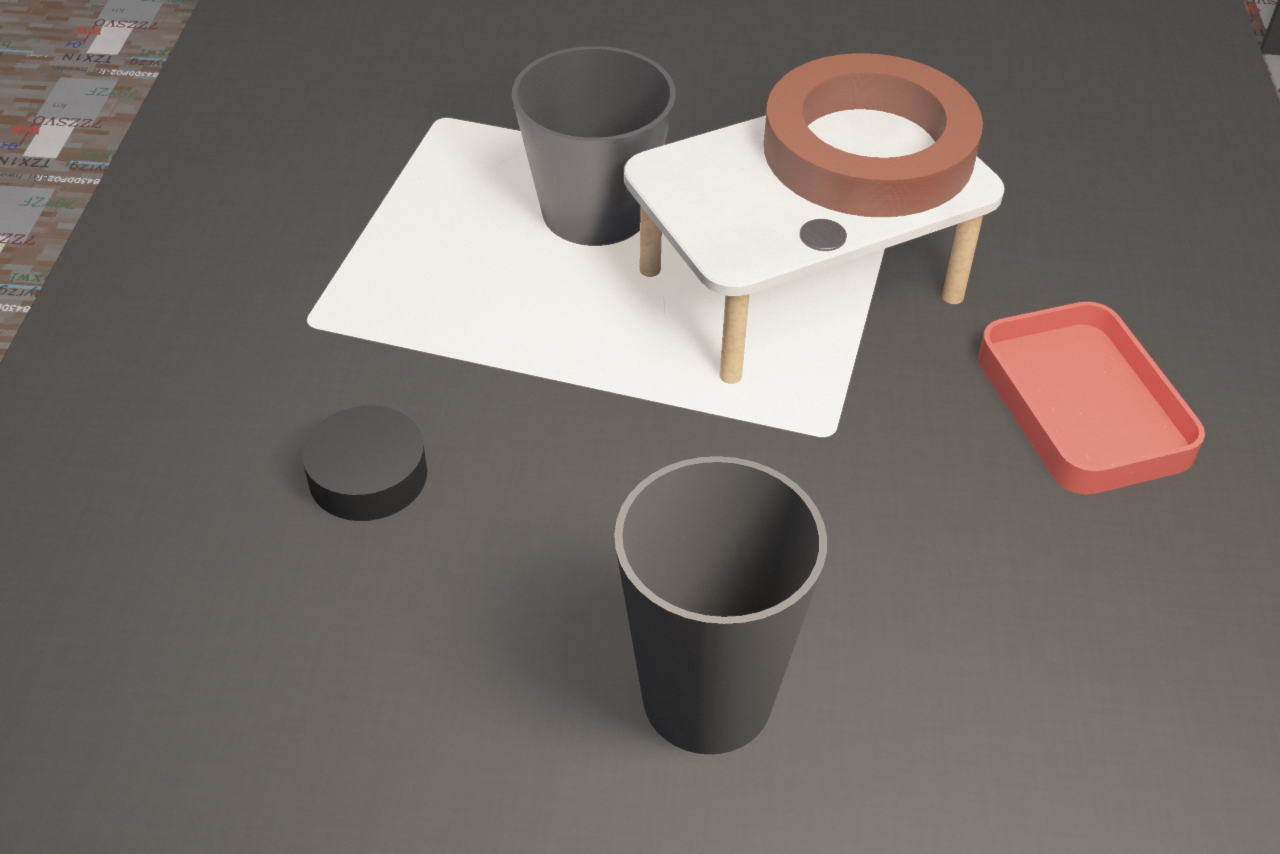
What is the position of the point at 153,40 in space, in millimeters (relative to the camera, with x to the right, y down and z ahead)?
(-699, -555, 2088)

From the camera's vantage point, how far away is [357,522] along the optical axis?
0.70 meters

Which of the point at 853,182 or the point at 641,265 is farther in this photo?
the point at 641,265

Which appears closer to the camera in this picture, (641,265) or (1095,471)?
(1095,471)

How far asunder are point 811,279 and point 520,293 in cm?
16.5

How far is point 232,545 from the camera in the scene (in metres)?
0.69

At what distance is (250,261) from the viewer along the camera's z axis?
83.1 cm

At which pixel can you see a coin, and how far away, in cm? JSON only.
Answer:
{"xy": [823, 234], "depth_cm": 73.2}

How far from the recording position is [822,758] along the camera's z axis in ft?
2.03

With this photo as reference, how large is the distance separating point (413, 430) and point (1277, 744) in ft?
1.37

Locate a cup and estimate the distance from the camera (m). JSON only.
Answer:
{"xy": [590, 109], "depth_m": 0.854}

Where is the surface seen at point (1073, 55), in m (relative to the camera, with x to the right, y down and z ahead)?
(0.293, -0.251, 0.983)

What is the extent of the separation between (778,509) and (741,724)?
0.304 ft

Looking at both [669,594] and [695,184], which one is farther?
[695,184]

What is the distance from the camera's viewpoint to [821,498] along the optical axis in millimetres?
716

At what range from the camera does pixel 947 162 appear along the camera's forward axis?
29.04 inches

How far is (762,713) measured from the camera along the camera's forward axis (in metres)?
0.61

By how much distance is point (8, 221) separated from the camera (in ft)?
5.94

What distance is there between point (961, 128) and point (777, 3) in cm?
31.0
